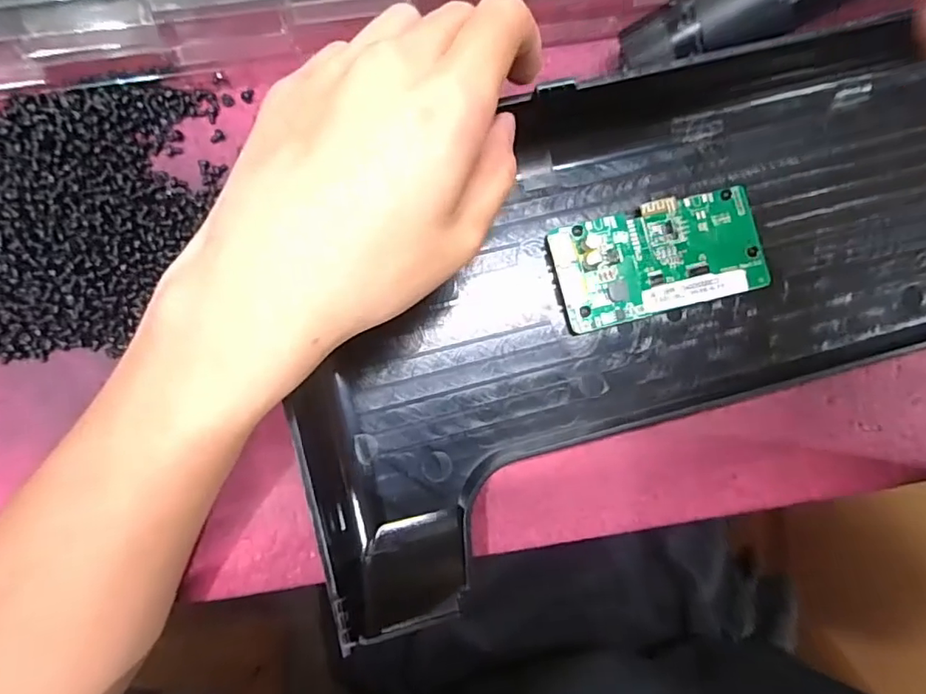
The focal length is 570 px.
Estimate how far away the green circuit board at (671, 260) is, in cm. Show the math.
Edge pixels: (556, 283), (757, 231)
Actual size ≈ 9.3 cm
Apparent size = √((757 − 556)² + (283 − 231)²) = 208 px
Distance = focal length × actual size / apparent size = 570 × 9.3 / 208 = 25.5 cm
